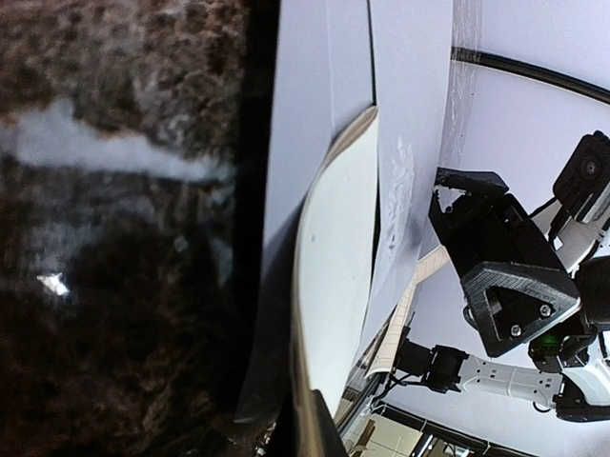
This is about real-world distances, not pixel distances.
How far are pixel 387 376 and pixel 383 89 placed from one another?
0.53m

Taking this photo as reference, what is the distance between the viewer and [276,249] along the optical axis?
0.07m

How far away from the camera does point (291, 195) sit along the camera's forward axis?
6.3cm

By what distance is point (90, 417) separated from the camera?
3.7cm

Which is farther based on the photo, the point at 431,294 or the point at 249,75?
the point at 431,294

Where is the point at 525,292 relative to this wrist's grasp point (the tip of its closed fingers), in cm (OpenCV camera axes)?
(11.5, -2.2, 4.5)

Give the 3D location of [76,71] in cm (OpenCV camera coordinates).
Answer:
(-2.2, -1.6, 2.5)

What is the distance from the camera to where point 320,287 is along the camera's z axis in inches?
3.42

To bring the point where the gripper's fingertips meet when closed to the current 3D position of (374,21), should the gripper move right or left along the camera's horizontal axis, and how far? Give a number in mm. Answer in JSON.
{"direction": "right", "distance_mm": 18}

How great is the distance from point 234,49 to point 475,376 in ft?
2.00

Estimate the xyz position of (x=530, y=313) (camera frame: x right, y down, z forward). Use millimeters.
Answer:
(132, 47, 149)

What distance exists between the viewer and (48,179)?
1.02 inches

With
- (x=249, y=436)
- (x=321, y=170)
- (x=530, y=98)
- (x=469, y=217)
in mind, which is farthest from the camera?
(x=530, y=98)

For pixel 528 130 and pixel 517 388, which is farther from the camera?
pixel 528 130

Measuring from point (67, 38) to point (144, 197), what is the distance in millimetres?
21

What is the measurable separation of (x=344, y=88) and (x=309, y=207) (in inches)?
1.17

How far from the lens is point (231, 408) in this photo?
7.5 centimetres

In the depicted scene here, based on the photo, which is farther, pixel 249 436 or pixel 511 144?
pixel 511 144

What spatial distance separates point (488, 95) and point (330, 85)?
2.977ft

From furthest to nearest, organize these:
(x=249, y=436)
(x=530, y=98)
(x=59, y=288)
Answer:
(x=530, y=98)
(x=249, y=436)
(x=59, y=288)

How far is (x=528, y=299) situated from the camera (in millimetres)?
150

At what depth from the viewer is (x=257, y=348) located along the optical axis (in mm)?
74

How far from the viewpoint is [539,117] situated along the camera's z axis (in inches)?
26.29

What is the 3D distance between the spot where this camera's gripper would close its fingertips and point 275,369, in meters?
0.02

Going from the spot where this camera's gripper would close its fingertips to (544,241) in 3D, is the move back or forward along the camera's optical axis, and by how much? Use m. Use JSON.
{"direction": "forward", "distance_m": 0.075}

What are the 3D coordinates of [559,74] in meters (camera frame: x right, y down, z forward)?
(0.708, -0.419, 0.615)

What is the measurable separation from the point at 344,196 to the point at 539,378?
0.55 meters
